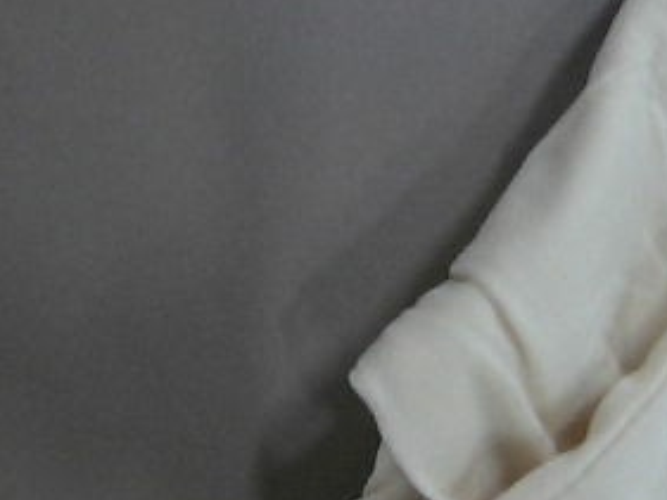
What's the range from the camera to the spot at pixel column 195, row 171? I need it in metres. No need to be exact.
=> Roughly 0.18 m from the viewpoint.
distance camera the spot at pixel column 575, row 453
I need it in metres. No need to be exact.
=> I'd say 0.17 m.
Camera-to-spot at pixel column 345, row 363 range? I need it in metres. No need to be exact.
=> Its depth is about 0.19 m.
